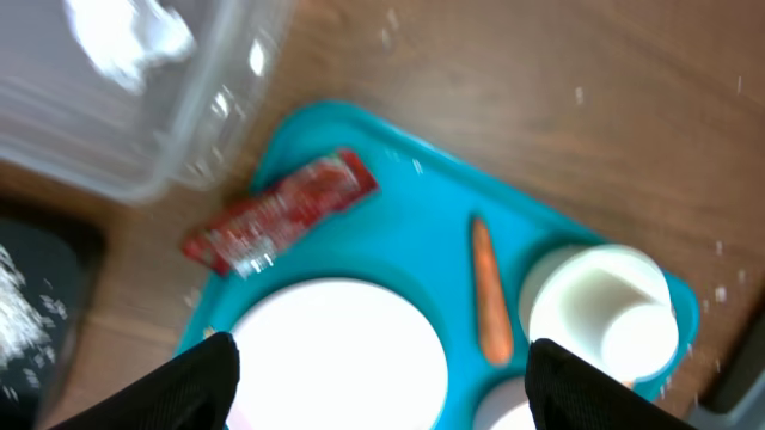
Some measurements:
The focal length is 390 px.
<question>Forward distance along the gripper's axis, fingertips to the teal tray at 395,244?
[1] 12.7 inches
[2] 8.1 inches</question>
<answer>2</answer>
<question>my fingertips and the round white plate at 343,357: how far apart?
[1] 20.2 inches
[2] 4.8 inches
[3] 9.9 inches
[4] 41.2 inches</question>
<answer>3</answer>
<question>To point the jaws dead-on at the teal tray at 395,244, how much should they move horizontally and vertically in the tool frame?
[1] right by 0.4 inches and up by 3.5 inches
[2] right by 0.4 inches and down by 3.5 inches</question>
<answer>2</answer>
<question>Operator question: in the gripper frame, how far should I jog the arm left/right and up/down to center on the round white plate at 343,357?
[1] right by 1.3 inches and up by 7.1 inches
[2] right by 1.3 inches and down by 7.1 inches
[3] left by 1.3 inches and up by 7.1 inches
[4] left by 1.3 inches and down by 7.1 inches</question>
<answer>4</answer>
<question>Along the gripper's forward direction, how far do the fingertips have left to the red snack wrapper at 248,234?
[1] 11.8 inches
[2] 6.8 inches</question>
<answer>2</answer>
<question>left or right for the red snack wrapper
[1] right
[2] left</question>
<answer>2</answer>
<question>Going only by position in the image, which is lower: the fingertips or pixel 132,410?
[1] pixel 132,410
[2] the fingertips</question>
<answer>1</answer>
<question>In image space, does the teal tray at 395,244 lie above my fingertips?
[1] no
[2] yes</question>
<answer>2</answer>
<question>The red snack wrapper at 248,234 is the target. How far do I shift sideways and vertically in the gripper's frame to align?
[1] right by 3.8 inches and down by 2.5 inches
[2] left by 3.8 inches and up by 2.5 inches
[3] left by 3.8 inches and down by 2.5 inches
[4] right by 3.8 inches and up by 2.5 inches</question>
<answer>3</answer>
